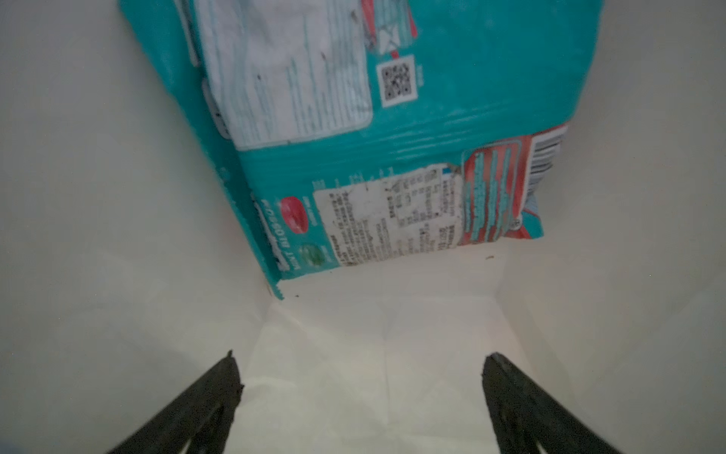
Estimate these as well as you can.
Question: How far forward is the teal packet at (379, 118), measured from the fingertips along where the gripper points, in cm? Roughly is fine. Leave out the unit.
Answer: 3

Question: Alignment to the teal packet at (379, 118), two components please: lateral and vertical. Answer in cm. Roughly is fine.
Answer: 1 right, then 8 up

